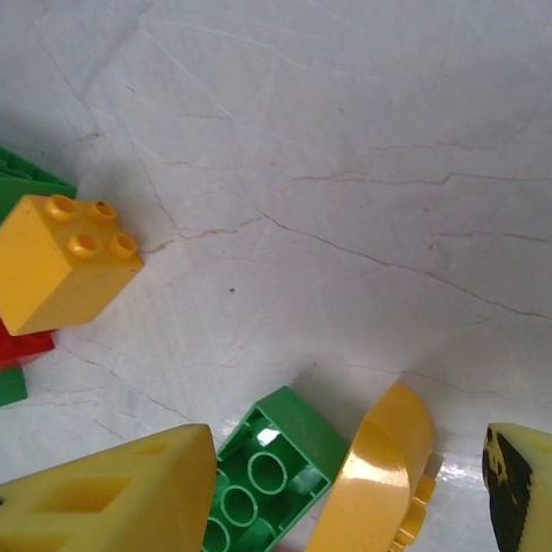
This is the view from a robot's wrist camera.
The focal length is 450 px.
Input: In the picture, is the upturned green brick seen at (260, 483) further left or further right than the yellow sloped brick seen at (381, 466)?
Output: Left.
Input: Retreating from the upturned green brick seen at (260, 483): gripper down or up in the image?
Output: Up.
